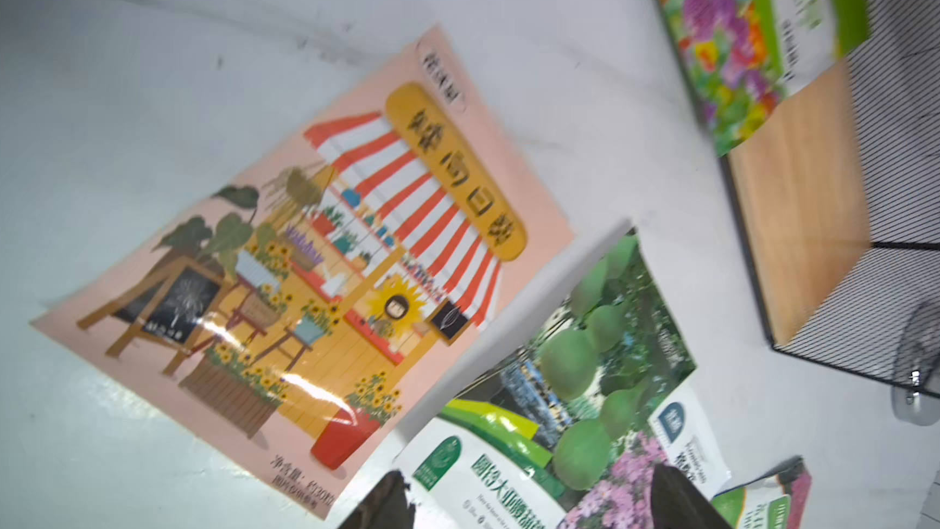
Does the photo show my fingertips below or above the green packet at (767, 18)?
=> below
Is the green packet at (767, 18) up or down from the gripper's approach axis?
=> up
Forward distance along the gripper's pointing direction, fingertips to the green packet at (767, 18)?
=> ~19.4 cm
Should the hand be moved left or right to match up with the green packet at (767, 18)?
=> right
